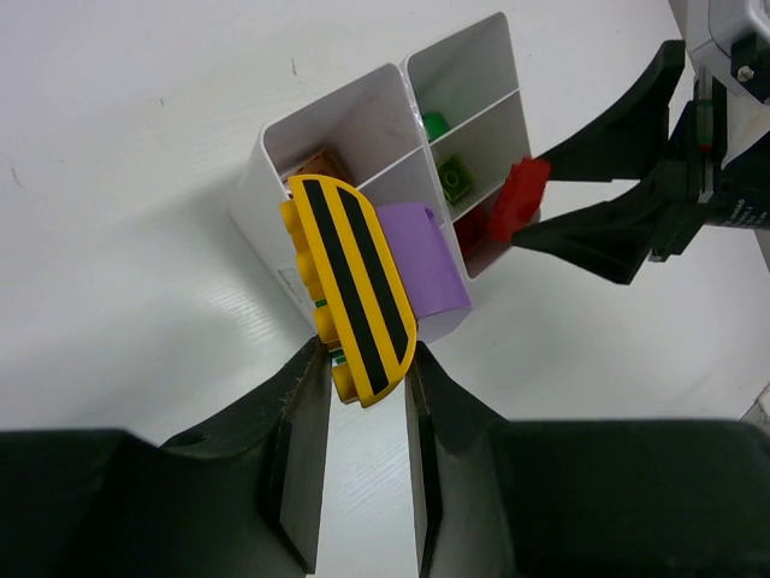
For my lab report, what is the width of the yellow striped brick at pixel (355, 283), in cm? roughly 2.3 centimetres
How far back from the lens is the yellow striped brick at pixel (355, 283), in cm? roughly 11.7 centimetres
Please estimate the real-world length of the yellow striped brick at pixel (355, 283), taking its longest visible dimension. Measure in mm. roughly 59 millimetres
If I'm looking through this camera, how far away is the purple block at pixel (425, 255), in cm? roughly 12.3 centimetres
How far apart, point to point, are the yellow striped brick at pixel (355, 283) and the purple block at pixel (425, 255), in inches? roughly 0.8 inches
